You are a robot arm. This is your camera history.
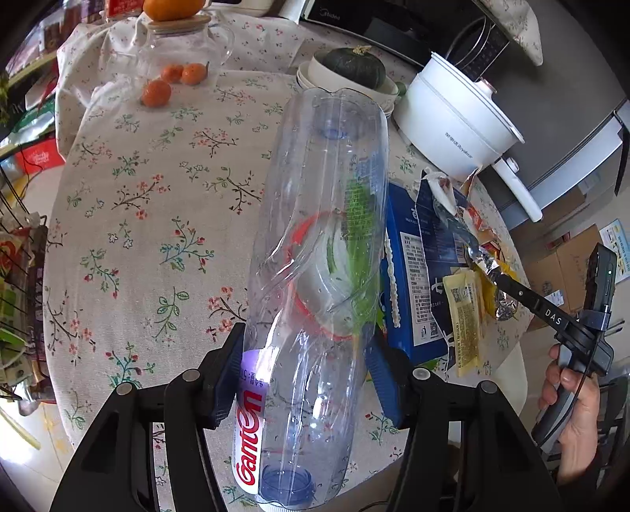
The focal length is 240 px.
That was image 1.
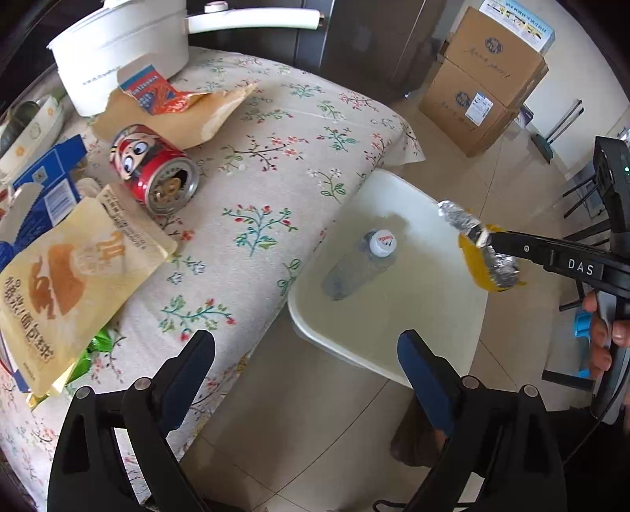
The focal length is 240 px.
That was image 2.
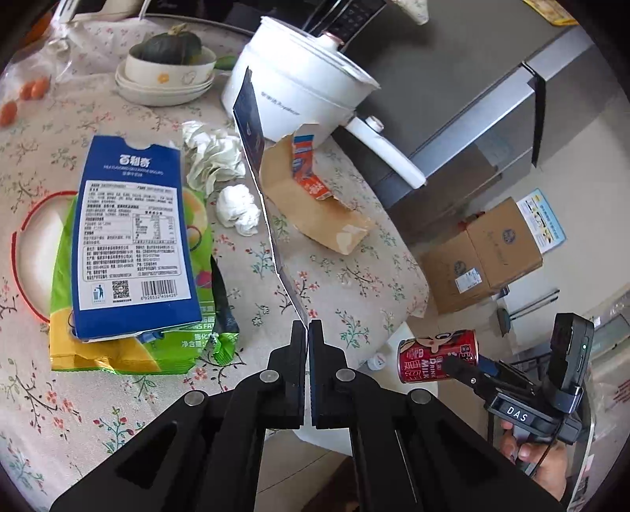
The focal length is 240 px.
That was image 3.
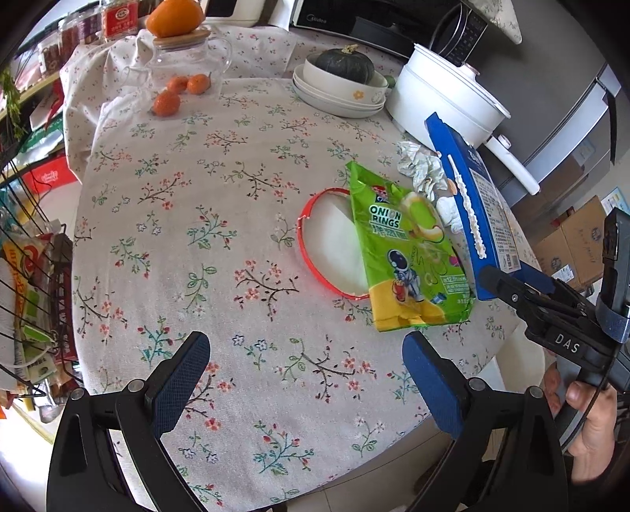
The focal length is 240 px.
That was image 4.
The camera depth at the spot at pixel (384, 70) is 464 mm.
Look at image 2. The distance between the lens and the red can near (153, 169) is 138 mm.
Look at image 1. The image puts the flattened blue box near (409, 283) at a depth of 188 mm.
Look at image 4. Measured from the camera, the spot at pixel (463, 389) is 62 mm away.
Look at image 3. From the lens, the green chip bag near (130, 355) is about 131 mm away.
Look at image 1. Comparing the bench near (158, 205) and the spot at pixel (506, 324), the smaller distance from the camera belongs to the bench near (158, 205).
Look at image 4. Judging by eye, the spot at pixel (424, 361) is 85 mm from the camera.
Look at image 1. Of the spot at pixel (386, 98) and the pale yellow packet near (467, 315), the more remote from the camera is the spot at pixel (386, 98).
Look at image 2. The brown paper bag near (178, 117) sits 223 mm from the camera.
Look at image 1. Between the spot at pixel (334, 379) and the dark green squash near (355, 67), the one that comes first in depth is the spot at pixel (334, 379).
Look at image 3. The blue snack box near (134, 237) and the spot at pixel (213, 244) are 98 mm apart.
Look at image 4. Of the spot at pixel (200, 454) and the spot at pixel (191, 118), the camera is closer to the spot at pixel (200, 454).
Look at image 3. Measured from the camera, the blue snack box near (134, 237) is 139 mm away.
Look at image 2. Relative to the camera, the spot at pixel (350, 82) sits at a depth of 492 mm.
